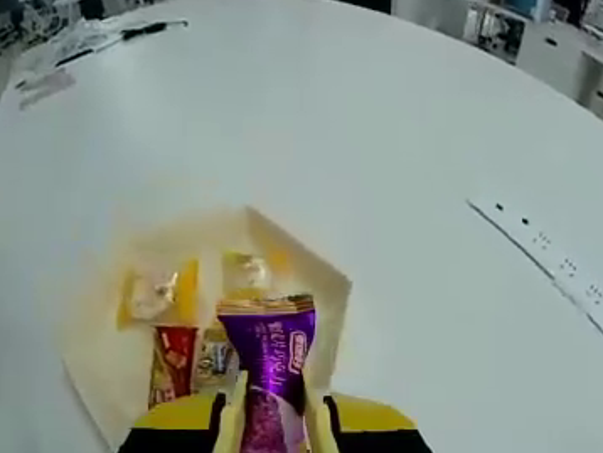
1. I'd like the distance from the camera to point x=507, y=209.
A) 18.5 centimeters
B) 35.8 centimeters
B
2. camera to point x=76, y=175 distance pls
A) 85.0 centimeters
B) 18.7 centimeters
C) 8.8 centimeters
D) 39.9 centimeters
D
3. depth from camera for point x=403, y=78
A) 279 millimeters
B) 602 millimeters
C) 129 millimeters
B
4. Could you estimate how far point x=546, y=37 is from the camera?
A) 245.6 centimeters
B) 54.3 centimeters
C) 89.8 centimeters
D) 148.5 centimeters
D
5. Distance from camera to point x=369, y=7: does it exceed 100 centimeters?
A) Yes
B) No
A
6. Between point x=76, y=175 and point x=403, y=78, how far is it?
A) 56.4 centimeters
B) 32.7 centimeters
A
